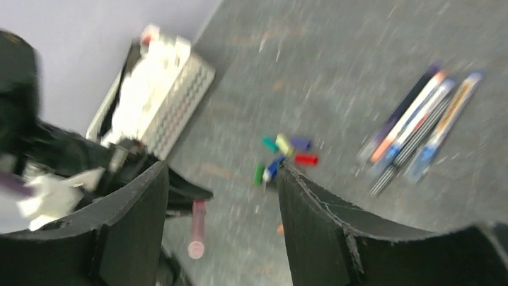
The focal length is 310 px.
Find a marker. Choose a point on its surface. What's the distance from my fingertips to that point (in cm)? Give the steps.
Where the fingertips would meet: at (223, 167), depth: about 15.0 cm
Marker: at (424, 158), depth: about 33.2 cm
Forward = object depth - fingertip depth = 33.2 - 15.0 = 18.2 cm
Right of the fingertips: about 21.9 cm
Down from the fingertips: about 1.1 cm
Distance = sqrt(forward^2 + right^2 + down^2) = sqrt(18.2^2 + 21.9^2 + 1.1^2) = 28.5 cm
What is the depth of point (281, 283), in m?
0.39
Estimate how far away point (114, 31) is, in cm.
65.3
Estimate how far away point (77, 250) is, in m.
0.06
